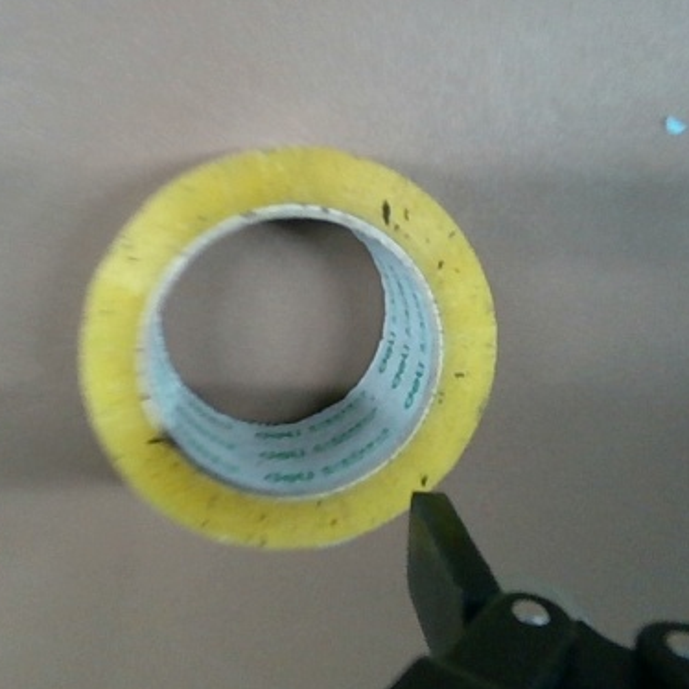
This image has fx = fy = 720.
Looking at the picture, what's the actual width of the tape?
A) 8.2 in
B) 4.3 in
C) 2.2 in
B)
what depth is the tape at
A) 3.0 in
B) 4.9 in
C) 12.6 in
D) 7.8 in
D)
